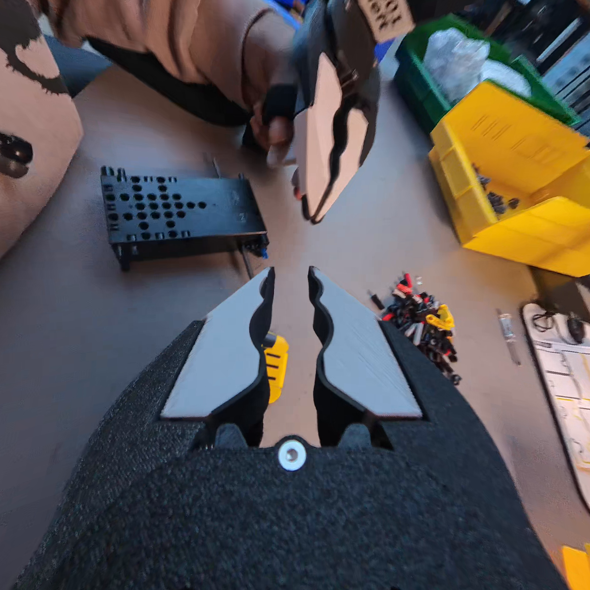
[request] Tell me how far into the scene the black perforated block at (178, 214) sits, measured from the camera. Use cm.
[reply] 17.7 cm.
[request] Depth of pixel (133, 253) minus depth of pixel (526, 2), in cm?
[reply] -230.1 cm.
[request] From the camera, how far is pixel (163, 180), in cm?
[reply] 18.6 cm.
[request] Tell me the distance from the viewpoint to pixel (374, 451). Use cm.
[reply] 5.2 cm.
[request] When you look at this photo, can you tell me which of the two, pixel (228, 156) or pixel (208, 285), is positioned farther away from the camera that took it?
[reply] Pixel (228, 156).
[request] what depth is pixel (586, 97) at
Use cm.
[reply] 362.7 cm.
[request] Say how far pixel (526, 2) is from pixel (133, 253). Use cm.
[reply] 440.1 cm.
